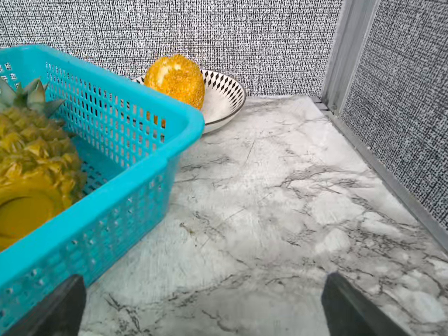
Question: How much distance separates the camera from the patterned bowl at x=224, y=94? I need it in cm. No need to be exact. Spell it out.
Answer: Forty-three centimetres

Question: Project the fingertip-to-pineapple at x=13, y=177 vector onto the approach axis: how long is it? I need it in cm. No need to be exact. Spell it out.
Answer: Eight centimetres

Question: Figure out whether the patterned bowl at x=224, y=94 lies left or right of the hand.
Answer: Right

Question: For alignment with the pineapple at x=13, y=177, would you move the gripper left or right?
Answer: Left

